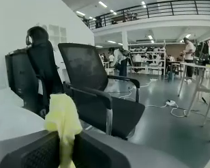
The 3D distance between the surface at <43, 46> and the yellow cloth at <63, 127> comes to 33.1 in.
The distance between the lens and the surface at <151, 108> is 74.0 in.
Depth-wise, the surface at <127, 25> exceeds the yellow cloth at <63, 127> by 198.9 in.
